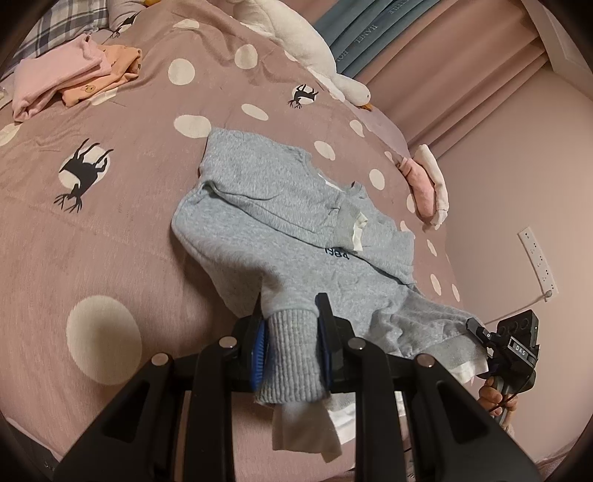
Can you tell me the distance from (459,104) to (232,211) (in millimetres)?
1706

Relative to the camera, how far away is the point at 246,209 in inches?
10.47

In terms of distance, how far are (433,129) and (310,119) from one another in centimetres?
127.0

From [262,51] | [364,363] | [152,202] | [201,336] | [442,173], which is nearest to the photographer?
[364,363]

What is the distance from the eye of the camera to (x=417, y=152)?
686 millimetres

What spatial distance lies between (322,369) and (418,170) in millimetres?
759

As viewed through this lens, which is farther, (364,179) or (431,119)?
(431,119)

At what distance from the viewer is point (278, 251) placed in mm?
264

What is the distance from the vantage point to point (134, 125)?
0.728 ft

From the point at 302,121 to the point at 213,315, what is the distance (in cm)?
50.6

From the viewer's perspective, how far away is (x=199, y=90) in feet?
1.151

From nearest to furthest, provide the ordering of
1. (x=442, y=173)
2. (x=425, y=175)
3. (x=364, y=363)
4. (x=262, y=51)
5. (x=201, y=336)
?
(x=364, y=363), (x=201, y=336), (x=262, y=51), (x=425, y=175), (x=442, y=173)

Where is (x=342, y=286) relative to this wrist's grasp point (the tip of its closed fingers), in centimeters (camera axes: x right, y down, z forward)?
(6.0, 2.3, 15.8)

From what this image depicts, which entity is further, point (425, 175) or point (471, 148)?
point (471, 148)

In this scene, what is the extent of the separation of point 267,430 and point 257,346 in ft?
0.436

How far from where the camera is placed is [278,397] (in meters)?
0.073

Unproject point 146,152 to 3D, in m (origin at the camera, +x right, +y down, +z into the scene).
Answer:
(-0.185, -0.111, 0.219)

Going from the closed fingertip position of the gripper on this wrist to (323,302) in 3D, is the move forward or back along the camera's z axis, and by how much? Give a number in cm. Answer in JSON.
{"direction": "back", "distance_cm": 2.5}

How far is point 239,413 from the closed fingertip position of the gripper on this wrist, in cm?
11.6

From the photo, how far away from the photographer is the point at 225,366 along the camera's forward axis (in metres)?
0.067

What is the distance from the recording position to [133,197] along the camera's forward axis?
0.185m

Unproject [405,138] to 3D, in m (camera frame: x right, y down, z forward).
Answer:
(0.762, -0.728, 1.344)

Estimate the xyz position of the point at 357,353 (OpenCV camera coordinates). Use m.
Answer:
(0.022, 0.040, 0.073)

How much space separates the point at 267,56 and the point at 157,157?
1.434 ft

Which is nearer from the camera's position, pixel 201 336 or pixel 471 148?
pixel 201 336

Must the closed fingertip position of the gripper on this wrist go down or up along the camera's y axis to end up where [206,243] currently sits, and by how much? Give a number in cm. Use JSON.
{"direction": "up", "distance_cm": 3.3}

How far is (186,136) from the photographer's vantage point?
0.900 feet
